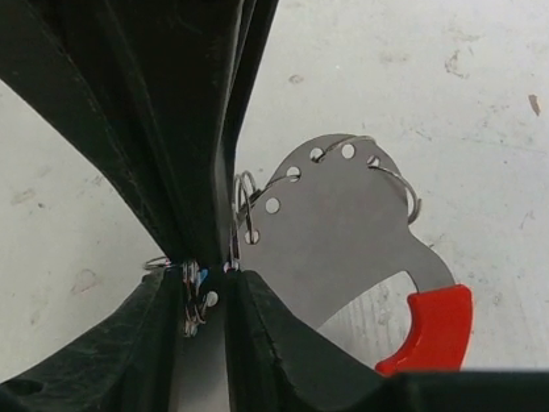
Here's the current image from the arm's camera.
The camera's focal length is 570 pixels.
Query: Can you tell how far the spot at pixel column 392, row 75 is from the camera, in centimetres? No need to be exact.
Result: Somewhere near 29 centimetres.
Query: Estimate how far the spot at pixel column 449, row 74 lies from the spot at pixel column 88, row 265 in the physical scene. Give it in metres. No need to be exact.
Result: About 0.19 metres.
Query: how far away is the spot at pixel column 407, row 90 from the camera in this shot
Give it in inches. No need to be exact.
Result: Looks like 11 inches.
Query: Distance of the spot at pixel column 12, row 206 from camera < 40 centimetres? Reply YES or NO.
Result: YES.
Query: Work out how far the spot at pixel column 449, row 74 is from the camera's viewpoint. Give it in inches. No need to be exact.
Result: 11 inches from the camera.
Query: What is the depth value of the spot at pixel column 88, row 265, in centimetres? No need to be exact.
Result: Roughly 24 centimetres.
